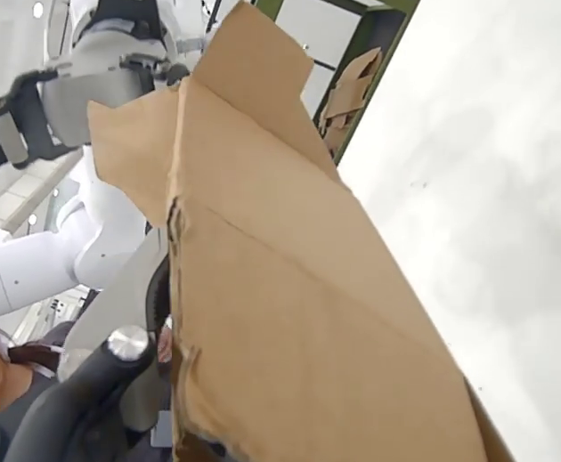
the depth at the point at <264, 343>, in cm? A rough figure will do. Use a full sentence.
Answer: The estimated depth of the point at <264, 343> from the camera is 8cm.
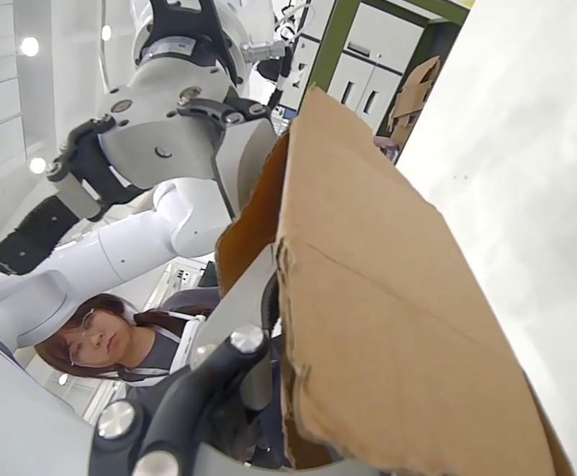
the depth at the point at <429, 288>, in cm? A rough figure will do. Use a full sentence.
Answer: The estimated depth of the point at <429, 288> from the camera is 10cm.
